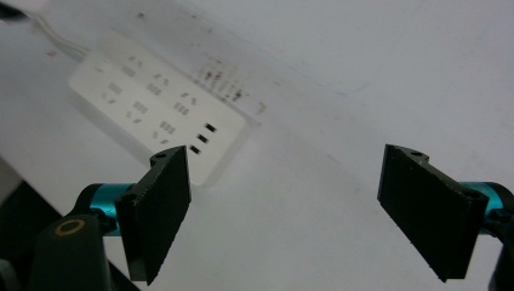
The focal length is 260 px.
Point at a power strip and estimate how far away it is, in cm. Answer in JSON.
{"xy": [163, 109], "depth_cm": 28.9}
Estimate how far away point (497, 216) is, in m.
0.07
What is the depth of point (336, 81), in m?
0.29
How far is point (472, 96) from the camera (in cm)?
27.1
